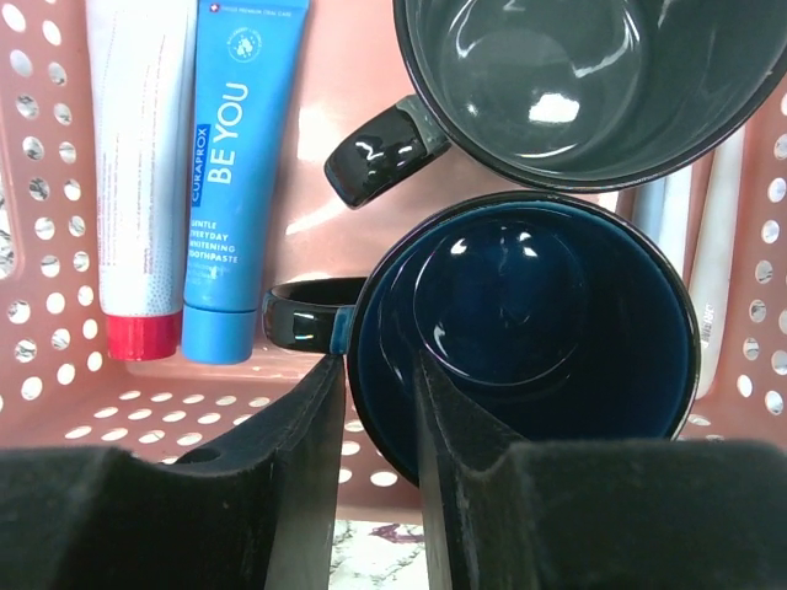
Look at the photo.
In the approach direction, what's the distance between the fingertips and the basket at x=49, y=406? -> Around 0.8 centimetres forward.
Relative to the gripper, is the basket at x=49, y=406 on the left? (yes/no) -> Yes
